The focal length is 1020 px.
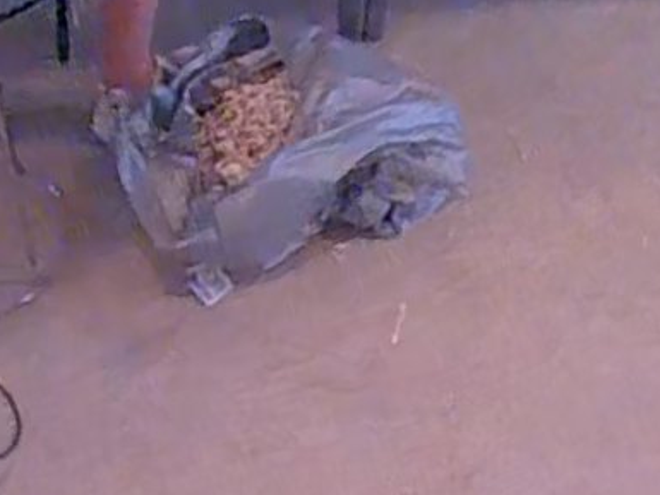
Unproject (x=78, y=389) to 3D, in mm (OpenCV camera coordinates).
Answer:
(-310, 175, 1247)

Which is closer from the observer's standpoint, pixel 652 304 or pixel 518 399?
pixel 518 399

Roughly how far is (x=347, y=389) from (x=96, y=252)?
397 millimetres

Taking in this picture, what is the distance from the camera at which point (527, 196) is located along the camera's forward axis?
1.524 m

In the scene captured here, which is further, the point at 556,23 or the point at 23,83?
the point at 556,23

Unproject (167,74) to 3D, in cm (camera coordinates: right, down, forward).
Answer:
(-25.2, -26.8, 156.5)

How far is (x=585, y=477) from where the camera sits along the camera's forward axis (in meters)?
1.169

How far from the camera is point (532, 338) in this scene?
132.0 centimetres

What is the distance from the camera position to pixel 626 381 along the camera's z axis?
1293mm

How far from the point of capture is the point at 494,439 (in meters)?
1.198

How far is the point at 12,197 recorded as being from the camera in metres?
1.404

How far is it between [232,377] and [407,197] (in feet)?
1.205

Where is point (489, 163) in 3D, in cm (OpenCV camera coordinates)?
(24.1, -12.8, 156.6)

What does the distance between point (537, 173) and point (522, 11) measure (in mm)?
437

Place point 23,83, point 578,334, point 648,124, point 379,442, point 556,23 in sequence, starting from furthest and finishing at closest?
point 556,23 → point 648,124 → point 23,83 → point 578,334 → point 379,442

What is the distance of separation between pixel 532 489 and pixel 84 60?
0.846 m

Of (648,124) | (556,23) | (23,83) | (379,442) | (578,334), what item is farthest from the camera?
(556,23)

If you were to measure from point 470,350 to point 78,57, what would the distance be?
0.689 m

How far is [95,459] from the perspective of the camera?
119.2 centimetres

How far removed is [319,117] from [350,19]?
49.0cm

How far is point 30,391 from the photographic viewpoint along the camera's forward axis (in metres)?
1.242

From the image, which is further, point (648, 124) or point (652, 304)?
point (648, 124)

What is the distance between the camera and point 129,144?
1.464 meters
